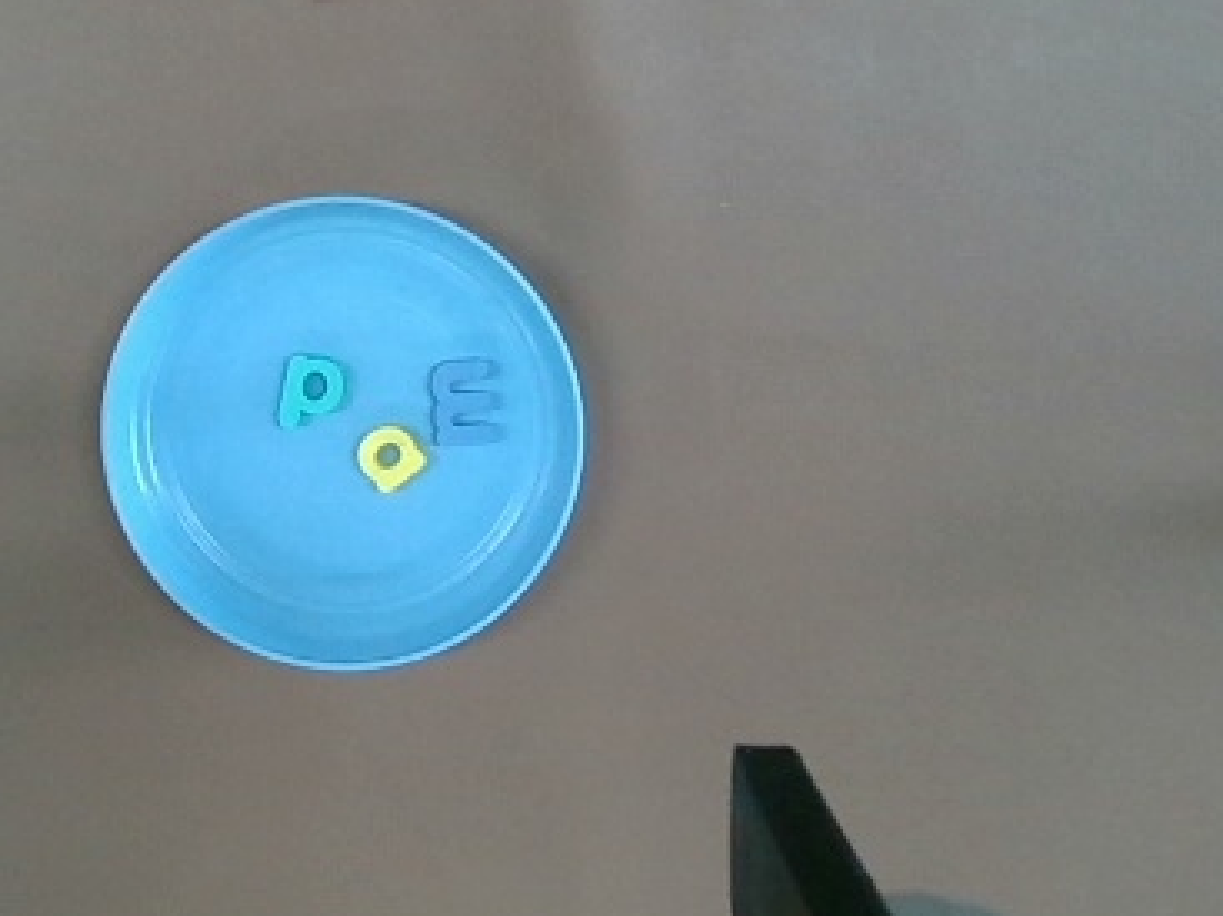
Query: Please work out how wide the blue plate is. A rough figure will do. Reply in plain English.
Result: I'd say 8 inches.
